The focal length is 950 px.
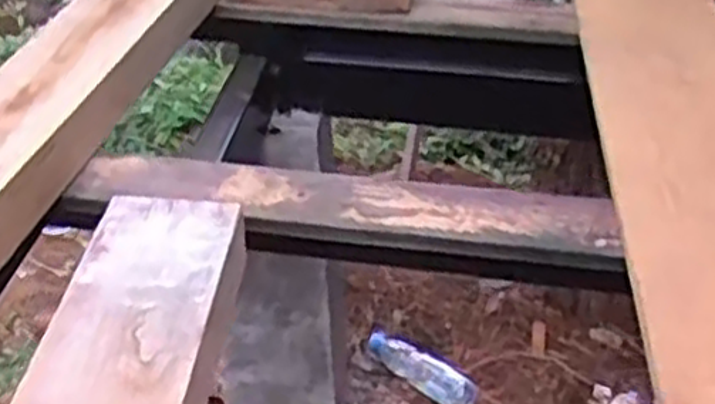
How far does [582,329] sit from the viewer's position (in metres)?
2.147

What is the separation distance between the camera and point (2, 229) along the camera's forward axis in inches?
35.32

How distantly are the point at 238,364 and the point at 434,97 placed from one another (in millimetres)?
683

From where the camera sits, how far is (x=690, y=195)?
0.974m

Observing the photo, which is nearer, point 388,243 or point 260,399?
point 388,243

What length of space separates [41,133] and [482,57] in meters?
0.689

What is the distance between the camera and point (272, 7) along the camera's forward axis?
1.370 meters

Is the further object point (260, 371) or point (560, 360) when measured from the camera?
point (560, 360)

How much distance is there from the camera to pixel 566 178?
6.645 ft

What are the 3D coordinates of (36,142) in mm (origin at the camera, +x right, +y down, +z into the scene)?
(-322, -59, 938)

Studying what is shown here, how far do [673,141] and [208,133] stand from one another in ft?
2.140

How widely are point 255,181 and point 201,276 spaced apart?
249mm

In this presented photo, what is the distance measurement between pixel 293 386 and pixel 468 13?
2.640 ft

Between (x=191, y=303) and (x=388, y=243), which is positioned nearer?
(x=191, y=303)

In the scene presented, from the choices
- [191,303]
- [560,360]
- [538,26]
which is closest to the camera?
[191,303]

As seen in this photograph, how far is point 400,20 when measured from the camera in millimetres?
1377

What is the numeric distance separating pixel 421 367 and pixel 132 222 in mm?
1227

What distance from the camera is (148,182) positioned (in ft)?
3.312

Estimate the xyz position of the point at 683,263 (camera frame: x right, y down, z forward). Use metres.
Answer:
(0.303, 0.057, 0.907)

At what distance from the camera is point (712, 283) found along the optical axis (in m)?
0.889

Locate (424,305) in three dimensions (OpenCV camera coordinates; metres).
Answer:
(0.146, 0.226, 2.113)

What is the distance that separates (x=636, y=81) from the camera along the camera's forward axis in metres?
1.100

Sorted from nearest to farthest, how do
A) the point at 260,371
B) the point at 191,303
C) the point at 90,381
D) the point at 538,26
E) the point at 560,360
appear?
the point at 90,381 → the point at 191,303 → the point at 538,26 → the point at 260,371 → the point at 560,360
